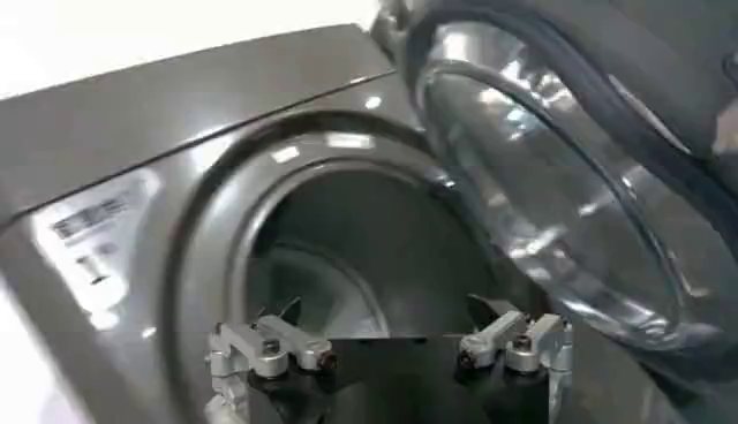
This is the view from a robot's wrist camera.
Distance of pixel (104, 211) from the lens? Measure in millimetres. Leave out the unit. 397
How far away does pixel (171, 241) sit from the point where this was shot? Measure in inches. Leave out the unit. 16
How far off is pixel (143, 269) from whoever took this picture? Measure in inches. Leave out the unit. 15
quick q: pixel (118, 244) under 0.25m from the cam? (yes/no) No.
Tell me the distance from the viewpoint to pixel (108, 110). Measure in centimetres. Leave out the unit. 44
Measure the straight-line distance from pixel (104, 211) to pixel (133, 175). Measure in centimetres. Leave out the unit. 5
